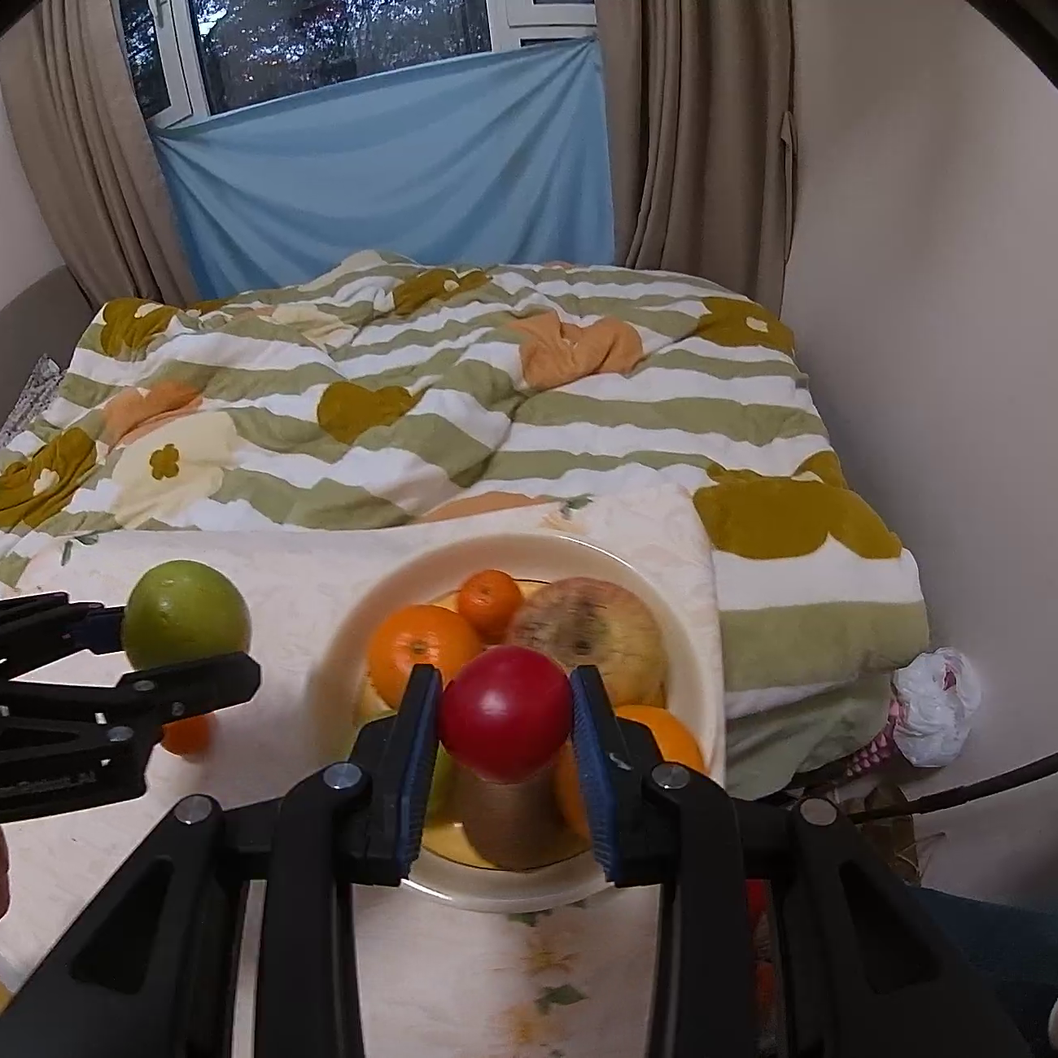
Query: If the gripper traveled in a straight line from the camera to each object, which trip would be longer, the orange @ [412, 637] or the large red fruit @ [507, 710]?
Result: The orange
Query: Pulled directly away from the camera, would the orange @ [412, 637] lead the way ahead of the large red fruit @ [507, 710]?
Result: Yes
